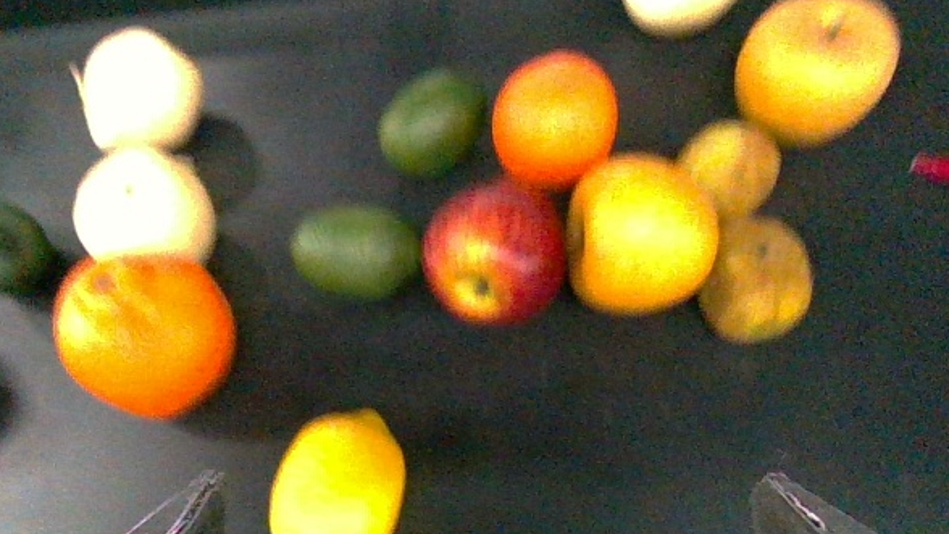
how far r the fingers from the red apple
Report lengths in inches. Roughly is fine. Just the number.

10

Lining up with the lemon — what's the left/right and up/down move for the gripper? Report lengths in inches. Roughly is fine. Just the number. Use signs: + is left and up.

2, -6

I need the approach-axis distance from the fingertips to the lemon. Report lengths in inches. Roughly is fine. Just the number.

6

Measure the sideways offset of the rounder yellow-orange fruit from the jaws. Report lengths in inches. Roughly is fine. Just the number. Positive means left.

-4

